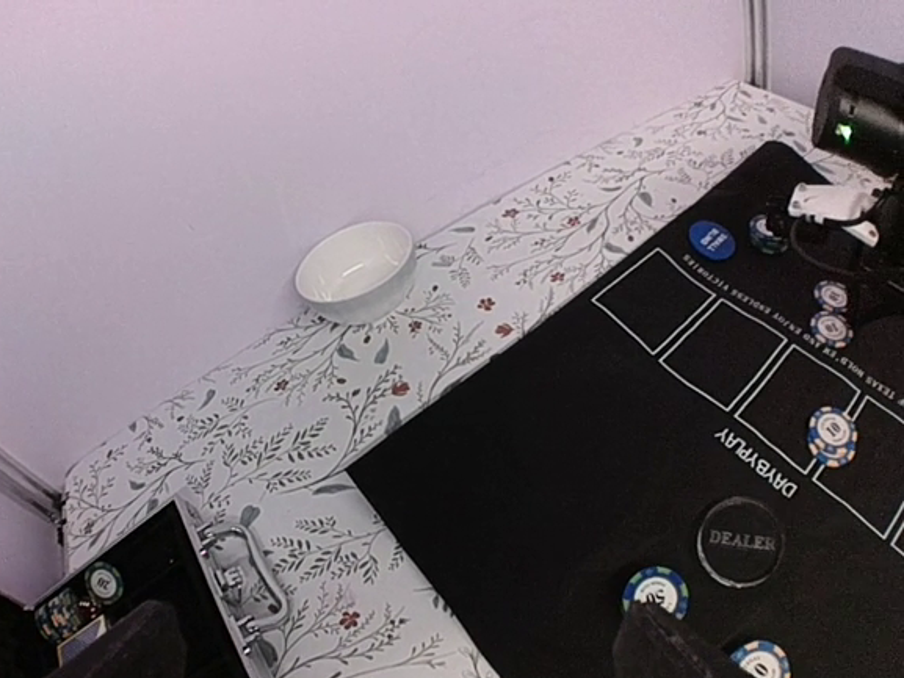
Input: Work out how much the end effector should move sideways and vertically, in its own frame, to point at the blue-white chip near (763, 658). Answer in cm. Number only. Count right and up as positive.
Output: (20.8, -15.8)
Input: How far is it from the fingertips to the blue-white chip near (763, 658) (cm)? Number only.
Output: 27.0
